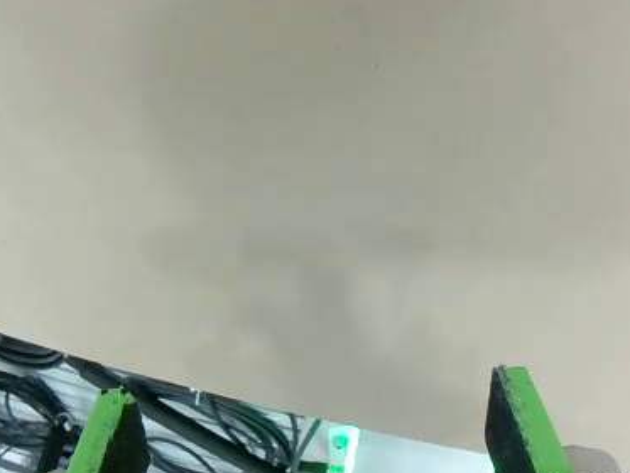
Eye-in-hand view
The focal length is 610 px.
Q1. Is the point at (x=4, y=330) in front of the point at (x=70, y=220), as seen from the camera? Answer yes or no.
A1. No

Q2. Estimate depth: the point at (x=294, y=201). Measure in mm. Roughly is fine.
A2. 249

Q3. What distance separates the point at (x=284, y=31) from the camera in mm? Roughly is fine.
A3. 200

Q4. what is distance of the point at (x=439, y=146) to the camera
Measure in mm. Roughly is fine.
A4. 220

Q5. Need depth of the point at (x=88, y=228) from the camera. Measure in mm. Roughly is fine.
A5. 280

Q6. Does the point at (x=443, y=10) fall at a range of less than 100 mm from the camera? Answer yes or no.
A6. No

Q7. In three-dimensional space, how far apart are the point at (x=294, y=201) and the point at (x=284, y=31) in mm? Roughly is fine.
A7. 74

Q8. Let me check the distance from the point at (x=70, y=220) to the point at (x=88, y=228). Measure in mm. Roughly is fine.
A8. 10

